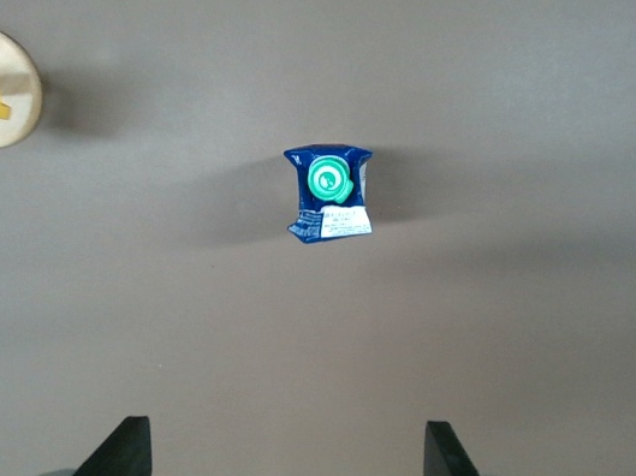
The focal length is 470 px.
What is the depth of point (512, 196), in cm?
54.1
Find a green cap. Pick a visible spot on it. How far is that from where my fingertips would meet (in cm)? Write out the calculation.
Where the fingertips would meet: pixel (288, 446), depth: about 16.4 cm
Green cap: pixel (331, 184), depth: about 34.7 cm
Forward = object depth - fingertip depth = 34.7 - 16.4 = 18.3 cm
Right of the fingertips: about 2.0 cm
Down from the fingertips: about -12.6 cm
Distance = sqrt(forward^2 + right^2 + down^2) = sqrt(18.3^2 + 2.0^2 + (-12.6)^2) = 22.3 cm
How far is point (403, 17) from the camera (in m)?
0.497
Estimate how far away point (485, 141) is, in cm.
52.6
